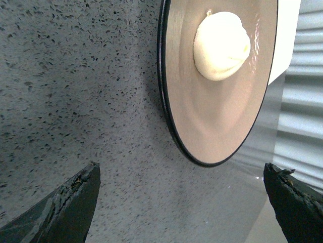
From this photo, how wide is the cream-white bun at x=222, y=45, in inches? Approx. 1.9 in
depth of the cream-white bun at x=222, y=45
Use inches. Approx. 6.3 in
